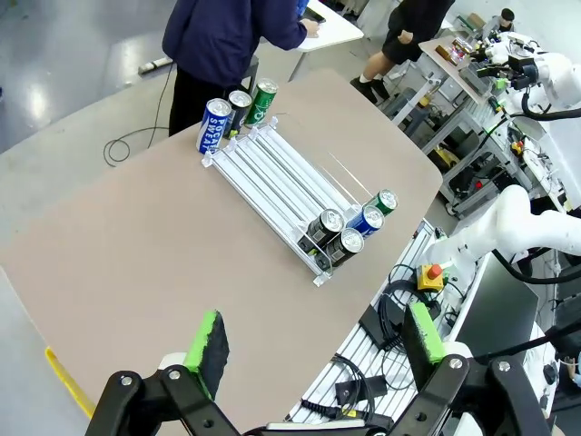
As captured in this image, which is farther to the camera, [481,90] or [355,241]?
[481,90]

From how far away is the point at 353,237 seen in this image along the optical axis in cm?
62.8

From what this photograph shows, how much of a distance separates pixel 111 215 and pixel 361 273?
0.56m

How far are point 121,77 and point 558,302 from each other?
15.155 ft

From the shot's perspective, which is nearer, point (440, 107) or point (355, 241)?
point (355, 241)

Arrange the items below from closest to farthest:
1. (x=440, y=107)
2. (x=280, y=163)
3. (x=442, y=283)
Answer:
(x=280, y=163) → (x=442, y=283) → (x=440, y=107)

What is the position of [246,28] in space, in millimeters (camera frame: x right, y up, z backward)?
(-133, 586, -872)

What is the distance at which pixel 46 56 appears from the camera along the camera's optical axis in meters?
1.68

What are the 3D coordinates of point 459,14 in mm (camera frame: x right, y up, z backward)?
(2099, 2567, -3113)

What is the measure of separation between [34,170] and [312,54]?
8.146ft

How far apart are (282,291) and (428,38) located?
7.305 feet

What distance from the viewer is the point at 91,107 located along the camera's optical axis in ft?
5.48

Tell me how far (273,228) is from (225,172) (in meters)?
0.17

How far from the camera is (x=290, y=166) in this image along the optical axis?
2.658ft

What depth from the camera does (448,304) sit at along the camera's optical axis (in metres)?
1.01

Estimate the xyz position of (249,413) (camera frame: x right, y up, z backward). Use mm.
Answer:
(-73, -341, -516)

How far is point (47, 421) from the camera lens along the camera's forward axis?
948mm

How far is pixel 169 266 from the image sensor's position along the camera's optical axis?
1.922 ft

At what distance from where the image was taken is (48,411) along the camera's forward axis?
97.2 centimetres

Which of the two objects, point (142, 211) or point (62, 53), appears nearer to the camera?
point (142, 211)

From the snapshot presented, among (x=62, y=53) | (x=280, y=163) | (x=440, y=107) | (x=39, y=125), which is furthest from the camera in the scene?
(x=440, y=107)

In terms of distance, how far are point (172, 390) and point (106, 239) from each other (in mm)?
550

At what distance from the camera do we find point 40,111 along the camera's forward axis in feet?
4.96
